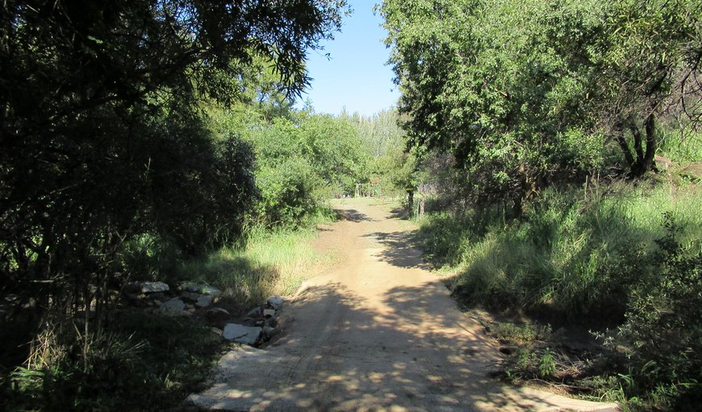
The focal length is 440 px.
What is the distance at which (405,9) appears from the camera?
12.1 meters

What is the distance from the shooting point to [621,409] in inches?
159

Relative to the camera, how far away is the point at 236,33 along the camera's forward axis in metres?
4.93

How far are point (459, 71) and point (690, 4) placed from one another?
5.40 metres

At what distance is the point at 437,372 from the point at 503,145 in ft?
19.5

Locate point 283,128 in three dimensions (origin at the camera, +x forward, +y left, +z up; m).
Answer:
(21.70, 3.34, 3.84)

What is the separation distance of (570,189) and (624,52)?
20.1ft

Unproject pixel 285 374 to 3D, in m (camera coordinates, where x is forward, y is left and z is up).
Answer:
(5.39, 0.81, -2.08)

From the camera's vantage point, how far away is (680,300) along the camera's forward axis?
14.1 ft

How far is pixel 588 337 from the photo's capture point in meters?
6.64

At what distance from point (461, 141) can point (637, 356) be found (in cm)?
770

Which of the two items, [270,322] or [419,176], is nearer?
[270,322]

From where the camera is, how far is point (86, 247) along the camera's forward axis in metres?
4.39

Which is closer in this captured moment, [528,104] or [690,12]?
[690,12]

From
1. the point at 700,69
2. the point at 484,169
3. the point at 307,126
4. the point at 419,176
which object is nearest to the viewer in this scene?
the point at 700,69

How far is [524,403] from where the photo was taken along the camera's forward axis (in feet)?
14.7

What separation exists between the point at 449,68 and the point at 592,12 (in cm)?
298

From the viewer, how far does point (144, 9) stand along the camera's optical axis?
4316mm

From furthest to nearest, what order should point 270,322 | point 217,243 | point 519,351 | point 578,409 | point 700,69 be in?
point 217,243 → point 270,322 → point 519,351 → point 700,69 → point 578,409

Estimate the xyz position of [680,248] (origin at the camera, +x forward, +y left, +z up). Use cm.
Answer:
(515, -388, -50)

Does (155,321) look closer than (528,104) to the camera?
Yes

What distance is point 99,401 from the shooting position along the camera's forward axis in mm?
3941

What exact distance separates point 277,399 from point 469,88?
7.58 meters
